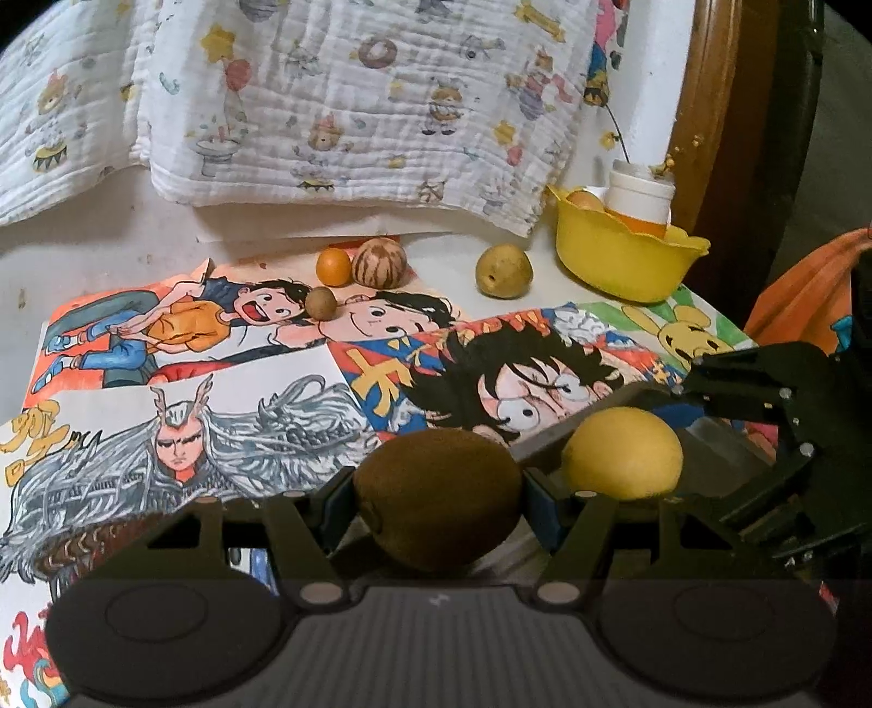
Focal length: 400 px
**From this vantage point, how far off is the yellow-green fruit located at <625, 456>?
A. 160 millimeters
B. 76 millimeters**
A. 160 millimeters

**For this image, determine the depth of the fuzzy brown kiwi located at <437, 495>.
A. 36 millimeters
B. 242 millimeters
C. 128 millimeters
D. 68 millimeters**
C. 128 millimeters

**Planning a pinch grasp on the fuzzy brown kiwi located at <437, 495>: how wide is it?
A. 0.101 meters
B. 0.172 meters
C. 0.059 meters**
C. 0.059 meters

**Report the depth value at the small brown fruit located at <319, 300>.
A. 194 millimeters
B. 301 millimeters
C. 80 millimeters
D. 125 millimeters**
B. 301 millimeters

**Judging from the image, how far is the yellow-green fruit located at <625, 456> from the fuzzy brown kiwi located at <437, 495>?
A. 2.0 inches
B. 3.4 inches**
B. 3.4 inches

